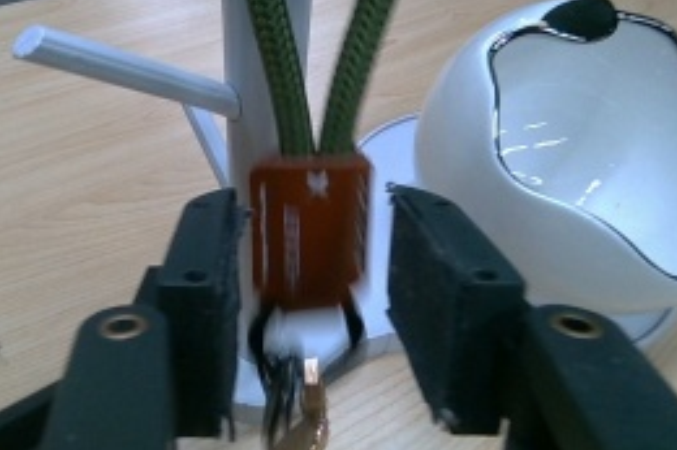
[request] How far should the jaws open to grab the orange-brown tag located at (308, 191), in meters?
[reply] 0.020m
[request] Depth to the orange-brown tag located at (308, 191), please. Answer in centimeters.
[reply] 9.9cm
